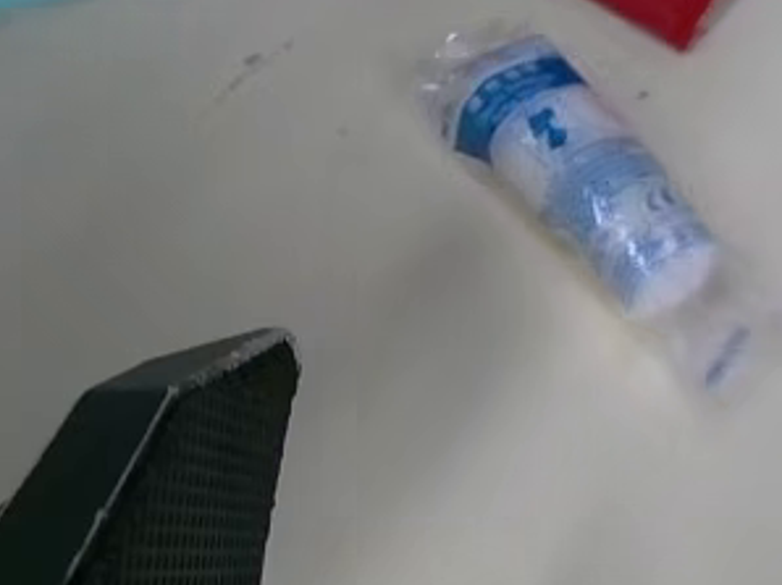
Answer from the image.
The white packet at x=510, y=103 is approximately 28 mm in width.
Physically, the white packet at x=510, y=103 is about 114 mm in length.
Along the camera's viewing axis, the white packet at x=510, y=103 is 234 mm out.
